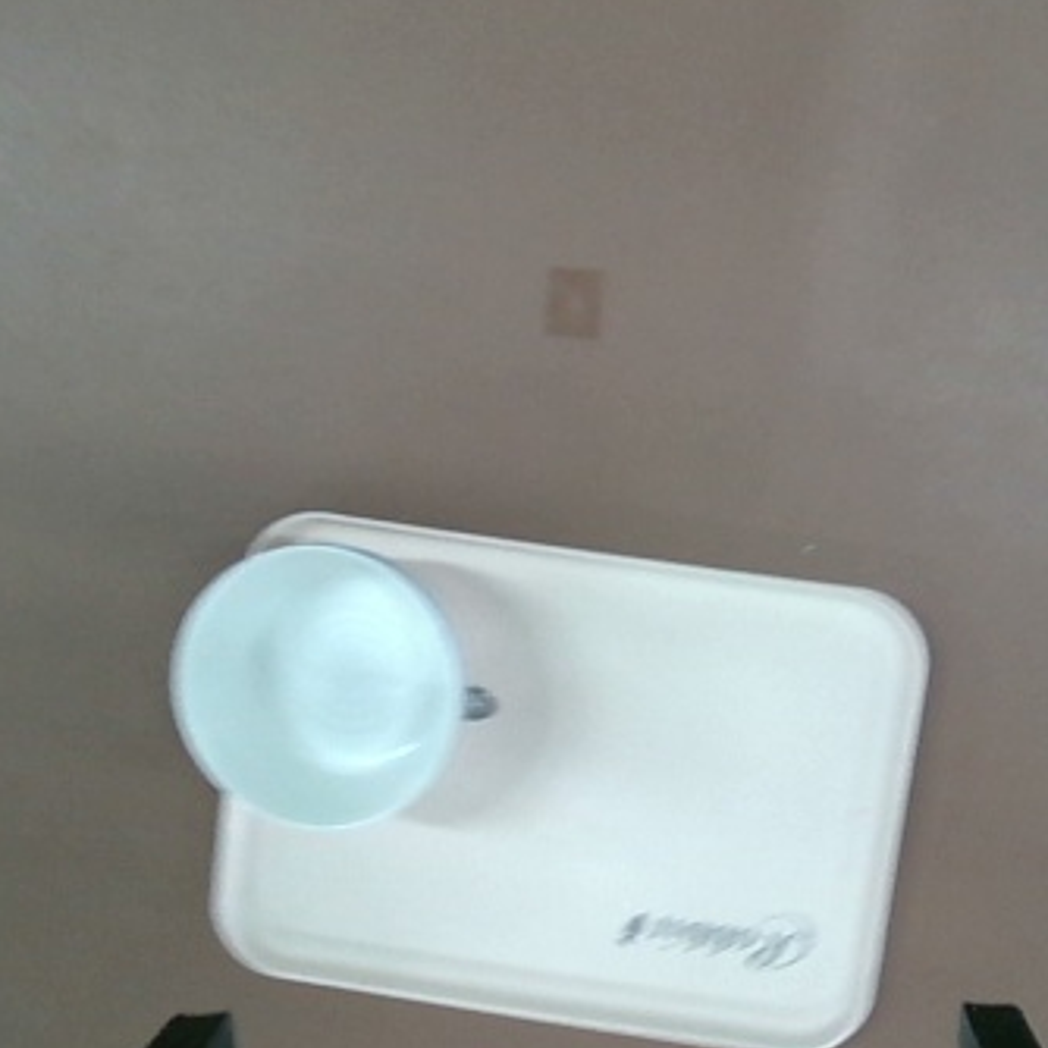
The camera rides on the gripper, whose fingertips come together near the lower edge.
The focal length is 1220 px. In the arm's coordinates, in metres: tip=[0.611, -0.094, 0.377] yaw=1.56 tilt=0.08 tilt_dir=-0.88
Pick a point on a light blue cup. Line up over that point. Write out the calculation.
Light blue cup: pixel (318, 698)
Going straight down, the gripper lands at: (709, 594)
Offset right in the image ≈ -0.173 m
Offset up in the image ≈ -0.042 m
Image right, in the arm's axes = (cos(yaw), sin(yaw)) = (cos(1.56), sin(1.56)) = (0.011, 1.000)
Image up, in the arm's axes = (-sin(yaw), cos(yaw)) = (-1.000, 0.011)
Move = offset right × image right + offset up × image up = -0.173 × (0.011, 1.000) + (-0.042) × (-1.000, 0.011) = (0.040, -0.173) m
Target = tip + move = (0.611, -0.094) + (0.040, -0.173) = (0.651, -0.267) m
Length of the move = √(0.040² + (-0.173)²) = 0.178 m
Lined up before the move (within 0.02 m)? 0.178 ≥ 0.02, so no
